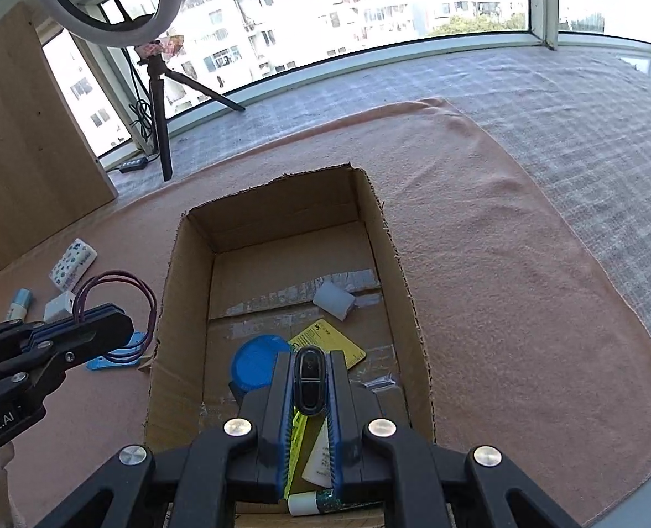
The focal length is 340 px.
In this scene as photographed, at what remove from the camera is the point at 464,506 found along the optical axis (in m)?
0.057

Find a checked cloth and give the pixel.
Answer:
(584,111)

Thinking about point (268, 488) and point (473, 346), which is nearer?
point (268, 488)

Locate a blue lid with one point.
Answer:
(258,360)

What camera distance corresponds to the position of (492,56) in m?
0.530

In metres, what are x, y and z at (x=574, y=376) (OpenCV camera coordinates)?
(0.185, 0.081, 0.192)

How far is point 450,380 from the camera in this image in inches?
8.61

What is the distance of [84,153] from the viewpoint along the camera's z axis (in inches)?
16.82

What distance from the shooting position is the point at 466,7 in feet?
1.700

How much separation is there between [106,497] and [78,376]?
339 mm

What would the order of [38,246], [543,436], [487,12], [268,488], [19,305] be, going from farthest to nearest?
[487,12], [38,246], [19,305], [543,436], [268,488]

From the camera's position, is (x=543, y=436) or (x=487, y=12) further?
(x=487, y=12)

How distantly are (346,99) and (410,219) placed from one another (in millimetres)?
291

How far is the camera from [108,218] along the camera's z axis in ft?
1.498

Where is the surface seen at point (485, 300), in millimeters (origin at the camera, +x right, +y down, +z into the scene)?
(127, 28, 248)

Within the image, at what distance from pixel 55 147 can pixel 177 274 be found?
0.402m

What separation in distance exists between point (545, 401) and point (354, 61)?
614 mm

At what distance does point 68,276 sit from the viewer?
14.28 inches

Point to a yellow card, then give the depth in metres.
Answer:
(330,341), 0.253 metres

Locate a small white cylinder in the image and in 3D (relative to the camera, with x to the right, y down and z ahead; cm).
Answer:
(334, 302), at (0.7, 2.9, 26.0)

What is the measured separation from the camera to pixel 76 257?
372 mm
